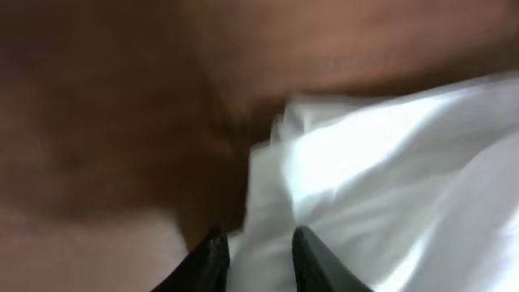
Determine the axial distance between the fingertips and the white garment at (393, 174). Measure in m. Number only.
0.030
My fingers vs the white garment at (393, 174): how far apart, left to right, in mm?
right 61
